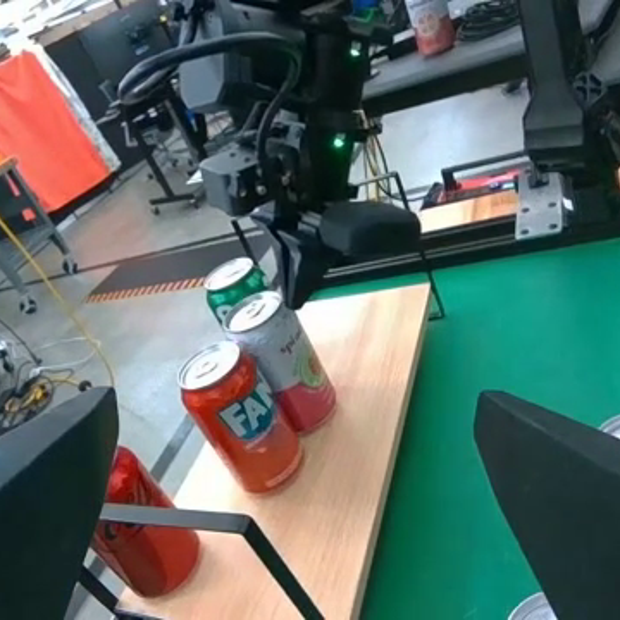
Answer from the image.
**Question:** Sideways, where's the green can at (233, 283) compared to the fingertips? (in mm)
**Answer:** 26mm to the left

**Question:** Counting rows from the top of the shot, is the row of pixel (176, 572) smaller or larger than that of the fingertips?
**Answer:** larger

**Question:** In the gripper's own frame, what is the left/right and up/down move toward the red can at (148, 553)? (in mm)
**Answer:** 83mm to the left; 245mm down

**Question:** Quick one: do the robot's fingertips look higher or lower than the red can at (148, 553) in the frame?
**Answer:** higher

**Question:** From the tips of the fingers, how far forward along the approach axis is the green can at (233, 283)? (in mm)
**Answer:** 422mm

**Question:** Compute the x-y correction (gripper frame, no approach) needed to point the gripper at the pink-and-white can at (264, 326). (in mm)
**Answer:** 2mm to the right; 108mm down

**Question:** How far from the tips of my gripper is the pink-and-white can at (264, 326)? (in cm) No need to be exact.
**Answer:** 34cm

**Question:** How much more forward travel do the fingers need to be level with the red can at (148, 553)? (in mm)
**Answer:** 224mm

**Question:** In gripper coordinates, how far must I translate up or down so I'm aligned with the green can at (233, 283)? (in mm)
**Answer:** 100mm down

